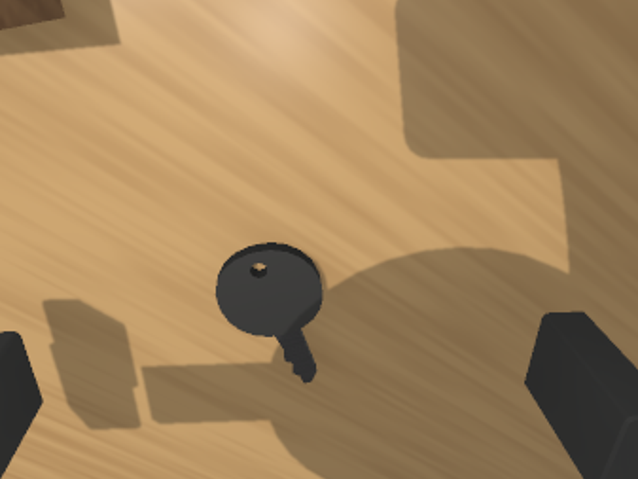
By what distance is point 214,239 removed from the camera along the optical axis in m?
0.103

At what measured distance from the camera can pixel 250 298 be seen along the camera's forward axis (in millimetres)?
108

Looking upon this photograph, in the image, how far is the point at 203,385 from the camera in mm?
127

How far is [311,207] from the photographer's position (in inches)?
3.94

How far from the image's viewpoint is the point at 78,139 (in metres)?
0.087

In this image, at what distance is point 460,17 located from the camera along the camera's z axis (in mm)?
81

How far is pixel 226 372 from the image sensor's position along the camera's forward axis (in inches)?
4.91

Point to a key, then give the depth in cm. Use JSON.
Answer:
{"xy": [273, 298], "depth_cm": 10.9}
